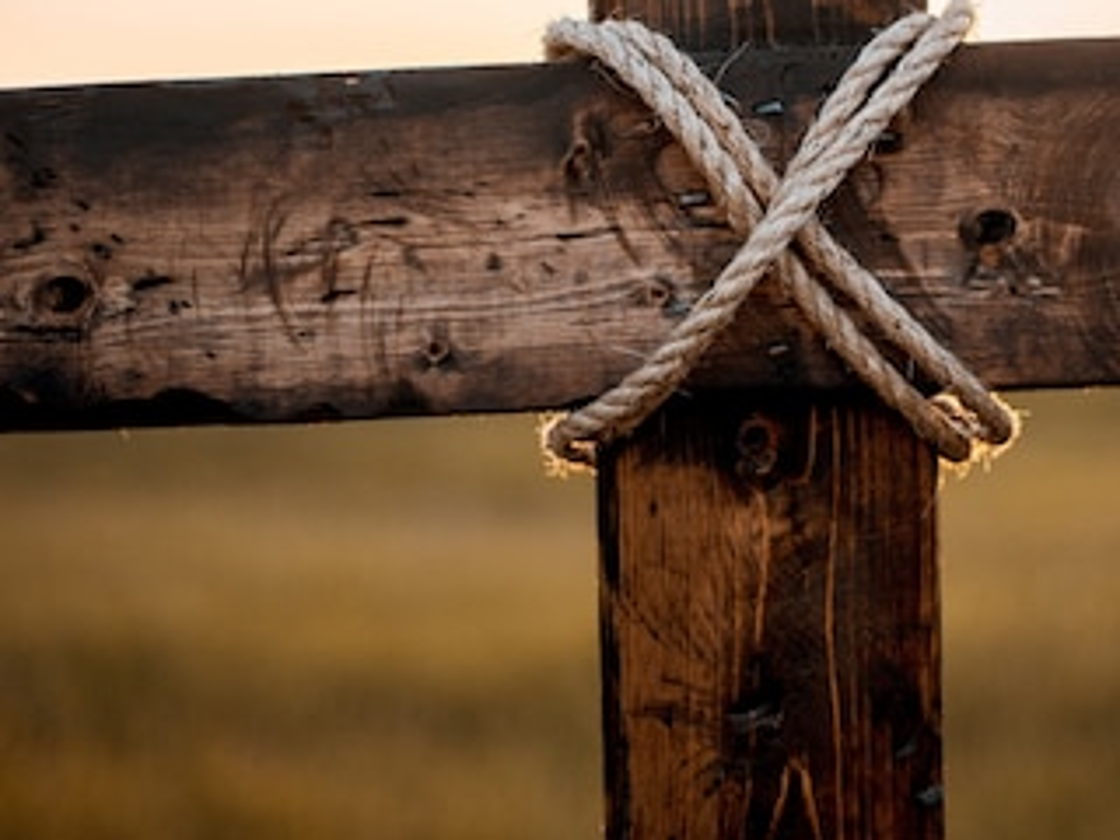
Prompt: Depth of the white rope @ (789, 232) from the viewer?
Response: 0.766 m from the camera.

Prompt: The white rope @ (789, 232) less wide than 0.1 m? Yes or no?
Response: No.

